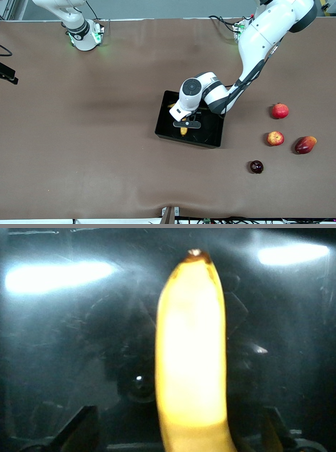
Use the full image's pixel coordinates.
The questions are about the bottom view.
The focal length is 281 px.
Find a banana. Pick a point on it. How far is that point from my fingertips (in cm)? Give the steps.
Where the fingertips would meet: pixel (179, 423), depth ≈ 16.4 cm
Banana: pixel (191, 380), depth ≈ 13.2 cm
Forward = object depth − fingertip depth = 13.2 − 16.4 = -3.2 cm
Right of the fingertips ≈ 0.7 cm
Down from the fingertips ≈ -3.3 cm
Straight-line distance = √(forward² + right² + down²) = √((-3.2)² + 0.7² + (-3.3)²) = 4.6 cm
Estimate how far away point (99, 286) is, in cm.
16.7
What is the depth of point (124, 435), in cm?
17.8
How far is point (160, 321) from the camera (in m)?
0.14
